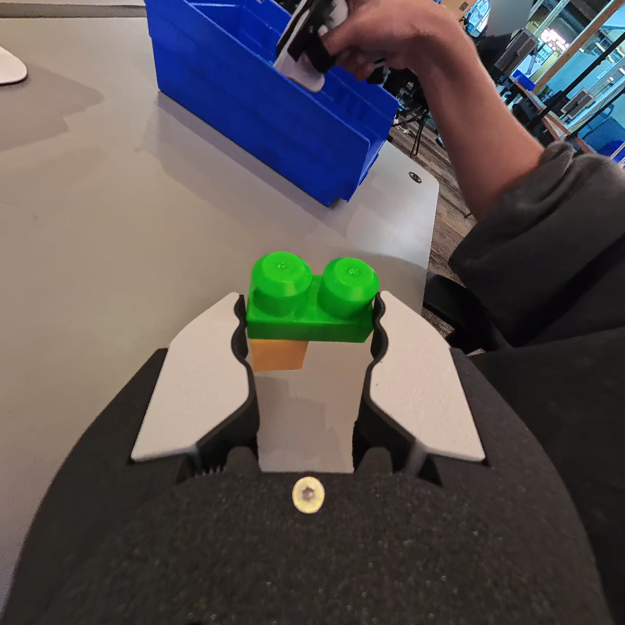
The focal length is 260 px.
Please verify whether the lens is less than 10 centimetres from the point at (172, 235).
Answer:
nope
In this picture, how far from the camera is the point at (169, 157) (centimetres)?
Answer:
28.8 centimetres
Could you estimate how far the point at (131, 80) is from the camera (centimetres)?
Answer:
32.4 centimetres
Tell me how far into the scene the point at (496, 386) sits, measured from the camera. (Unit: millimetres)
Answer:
320 millimetres
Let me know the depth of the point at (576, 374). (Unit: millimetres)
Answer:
262 millimetres
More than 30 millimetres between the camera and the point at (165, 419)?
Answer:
yep
